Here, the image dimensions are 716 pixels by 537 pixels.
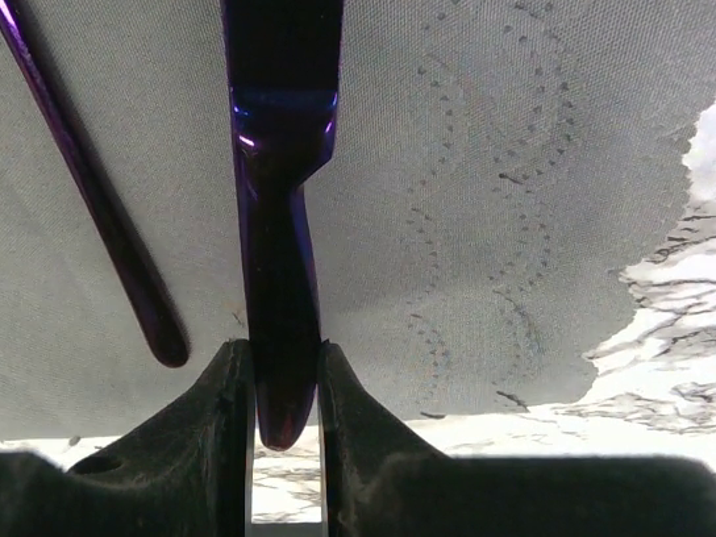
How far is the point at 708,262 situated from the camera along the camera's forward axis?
0.163 m

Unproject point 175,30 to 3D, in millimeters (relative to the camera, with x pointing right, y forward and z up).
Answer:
(-32, 99, 42)

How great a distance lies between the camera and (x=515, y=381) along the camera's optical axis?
0.552ft

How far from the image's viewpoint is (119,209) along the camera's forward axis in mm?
127

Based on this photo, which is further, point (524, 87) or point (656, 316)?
point (656, 316)

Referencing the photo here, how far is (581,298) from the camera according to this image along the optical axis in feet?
0.473

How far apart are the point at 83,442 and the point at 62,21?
170 millimetres

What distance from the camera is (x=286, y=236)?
114 mm

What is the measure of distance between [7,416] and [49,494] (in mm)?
190

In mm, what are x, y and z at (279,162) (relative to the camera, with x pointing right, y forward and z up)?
(-14, 103, 19)

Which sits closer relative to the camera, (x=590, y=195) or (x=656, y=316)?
(x=590, y=195)

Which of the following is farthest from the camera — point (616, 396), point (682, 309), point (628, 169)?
point (616, 396)

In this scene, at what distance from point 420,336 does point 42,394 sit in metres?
0.123

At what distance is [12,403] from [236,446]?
0.143m

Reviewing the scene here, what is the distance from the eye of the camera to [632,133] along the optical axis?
111mm

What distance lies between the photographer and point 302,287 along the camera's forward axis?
0.405 feet

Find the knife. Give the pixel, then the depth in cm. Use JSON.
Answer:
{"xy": [279, 123], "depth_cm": 9.8}

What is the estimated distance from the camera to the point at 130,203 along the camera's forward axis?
0.414 feet
